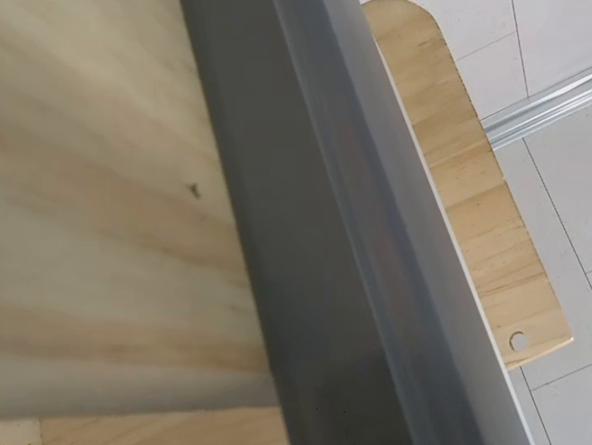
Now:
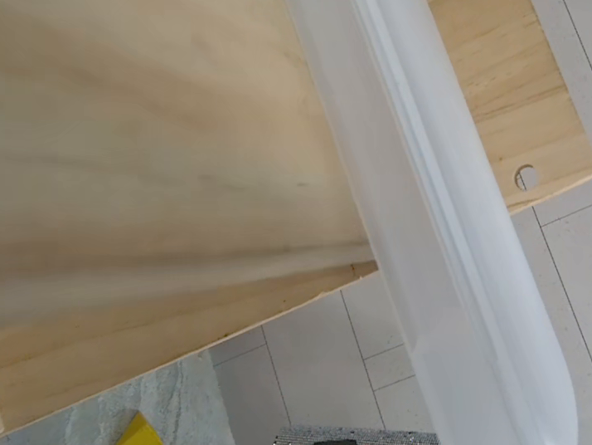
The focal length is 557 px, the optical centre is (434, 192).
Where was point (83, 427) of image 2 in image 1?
out of view
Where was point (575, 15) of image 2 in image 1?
[556, 198]
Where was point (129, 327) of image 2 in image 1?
out of view
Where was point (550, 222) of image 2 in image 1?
[539, 389]
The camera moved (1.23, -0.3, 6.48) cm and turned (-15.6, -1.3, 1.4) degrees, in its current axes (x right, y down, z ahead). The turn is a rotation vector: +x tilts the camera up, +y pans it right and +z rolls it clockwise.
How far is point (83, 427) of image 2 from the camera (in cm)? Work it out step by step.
Match in image 1: out of view, so can't triangulate
Depth by eye ≈ 49.6 cm
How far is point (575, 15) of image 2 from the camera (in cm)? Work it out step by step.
Match in image 1: (556, 198)
Lens distortion: small, but non-square pixels can throw off triangulation
Depth by eye ≈ 65.7 cm
